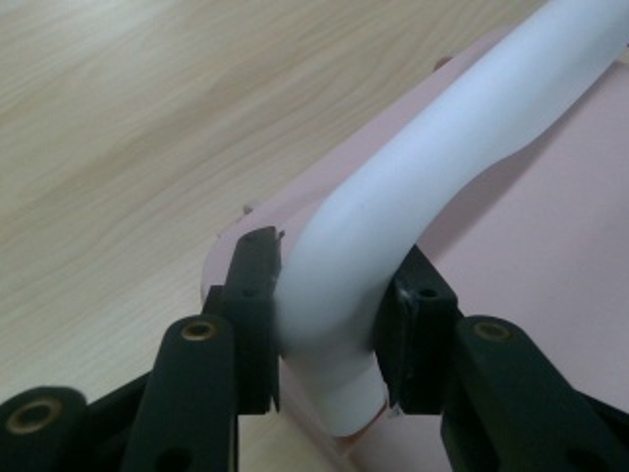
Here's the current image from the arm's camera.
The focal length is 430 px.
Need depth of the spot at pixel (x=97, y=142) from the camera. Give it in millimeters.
313mm
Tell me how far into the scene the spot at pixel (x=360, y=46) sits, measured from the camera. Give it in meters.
0.393m
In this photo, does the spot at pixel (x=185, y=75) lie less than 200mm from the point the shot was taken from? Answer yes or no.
No
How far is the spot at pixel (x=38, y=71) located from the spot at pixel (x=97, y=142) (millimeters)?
81mm
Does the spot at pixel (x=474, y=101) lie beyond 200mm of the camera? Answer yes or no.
No
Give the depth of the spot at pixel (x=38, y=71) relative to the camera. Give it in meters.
0.322m
